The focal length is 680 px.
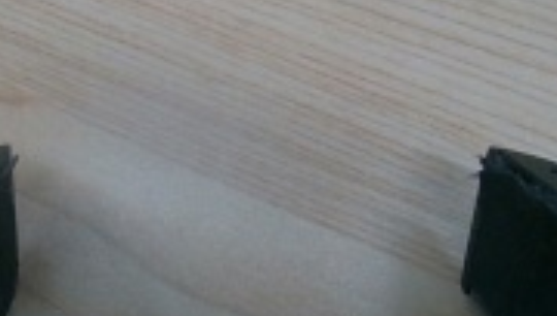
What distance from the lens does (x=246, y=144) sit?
0.122m

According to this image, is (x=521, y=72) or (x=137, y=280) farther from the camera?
(x=521, y=72)

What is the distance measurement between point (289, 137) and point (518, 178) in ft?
0.147

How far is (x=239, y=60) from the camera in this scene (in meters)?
0.131

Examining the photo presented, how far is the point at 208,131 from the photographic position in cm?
12.2

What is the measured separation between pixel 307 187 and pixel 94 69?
0.046 m

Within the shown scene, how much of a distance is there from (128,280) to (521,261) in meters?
0.057

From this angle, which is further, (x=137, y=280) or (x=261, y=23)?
(x=261, y=23)

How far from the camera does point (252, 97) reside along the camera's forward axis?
127mm

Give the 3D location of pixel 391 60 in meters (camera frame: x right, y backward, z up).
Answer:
(0.021, -0.135, 0.019)

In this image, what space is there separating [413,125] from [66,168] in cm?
6.3

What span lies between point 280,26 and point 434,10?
0.104ft

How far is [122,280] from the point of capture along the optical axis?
106mm

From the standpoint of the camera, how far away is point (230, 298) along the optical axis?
0.107 meters

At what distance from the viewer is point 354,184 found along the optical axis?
4.74 inches

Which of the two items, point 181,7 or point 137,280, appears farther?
point 181,7

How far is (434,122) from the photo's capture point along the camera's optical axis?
129 mm

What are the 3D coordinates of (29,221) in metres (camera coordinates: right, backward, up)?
(-0.042, -0.109, -0.011)

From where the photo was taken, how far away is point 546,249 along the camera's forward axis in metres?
0.081

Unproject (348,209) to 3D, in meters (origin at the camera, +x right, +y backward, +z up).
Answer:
(0.011, -0.118, -0.009)
